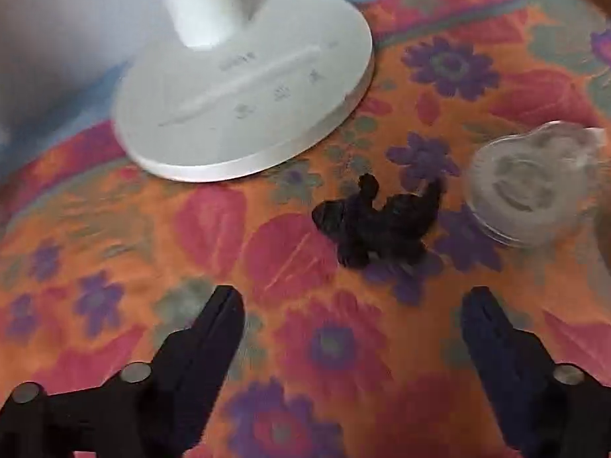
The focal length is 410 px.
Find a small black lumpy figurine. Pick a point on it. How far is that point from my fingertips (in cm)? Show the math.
Where the fingertips would meet: pixel (348, 293), depth ≈ 13.1 cm
Small black lumpy figurine: pixel (363, 233), depth ≈ 14.6 cm
Forward = object depth - fingertip depth = 14.6 - 13.1 = 1.5 cm
Right of the fingertips ≈ 0.5 cm
Down from the fingertips ≈ -1.8 cm
Straight-line distance = √(forward² + right² + down²) = √(1.5² + 0.5² + (-1.8)²) = 2.4 cm
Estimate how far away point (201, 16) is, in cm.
21.3
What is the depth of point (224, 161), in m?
0.177
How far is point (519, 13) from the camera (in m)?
0.240
